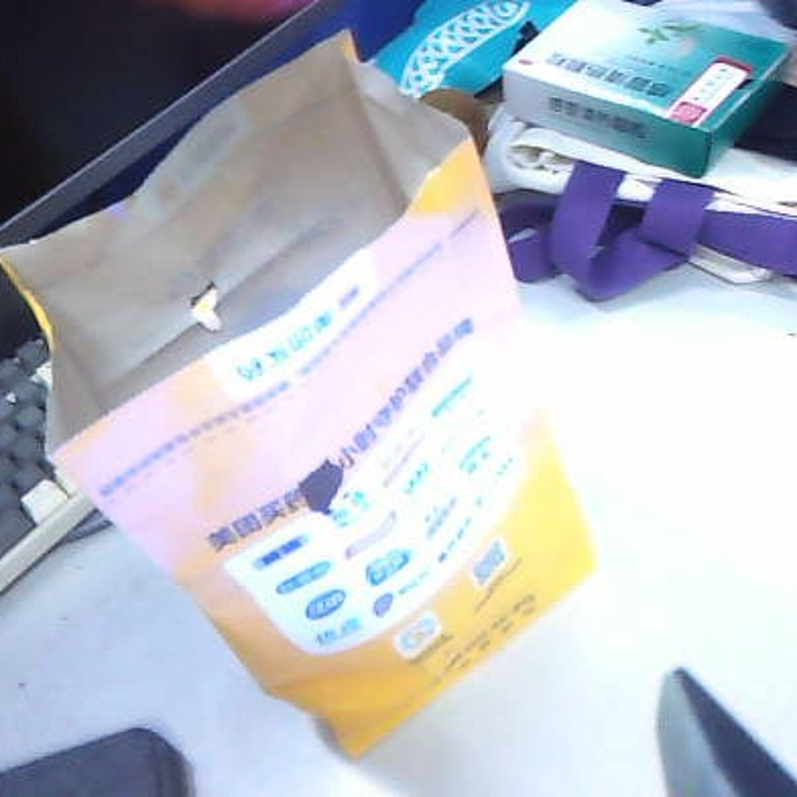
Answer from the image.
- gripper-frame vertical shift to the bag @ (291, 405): 0.075 metres down
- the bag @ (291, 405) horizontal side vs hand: Left
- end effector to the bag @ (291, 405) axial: 0.157 metres
